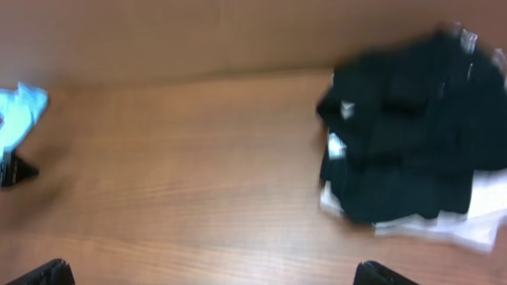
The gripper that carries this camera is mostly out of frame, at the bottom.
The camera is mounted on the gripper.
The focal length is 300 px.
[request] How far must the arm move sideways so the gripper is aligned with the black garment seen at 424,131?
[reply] right by 275 millimetres
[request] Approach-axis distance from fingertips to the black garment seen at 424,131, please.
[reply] 304 millimetres
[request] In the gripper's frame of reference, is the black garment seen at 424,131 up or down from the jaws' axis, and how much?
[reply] down by 50 millimetres
